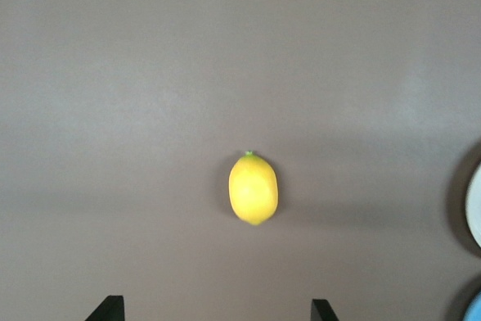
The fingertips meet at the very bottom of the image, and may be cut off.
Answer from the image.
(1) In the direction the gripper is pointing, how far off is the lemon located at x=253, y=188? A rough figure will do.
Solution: ~9 in.
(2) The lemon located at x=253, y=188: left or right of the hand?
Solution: Right.
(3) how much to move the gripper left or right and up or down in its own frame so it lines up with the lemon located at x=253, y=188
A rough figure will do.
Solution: Right by 1 in, up by 2 in.
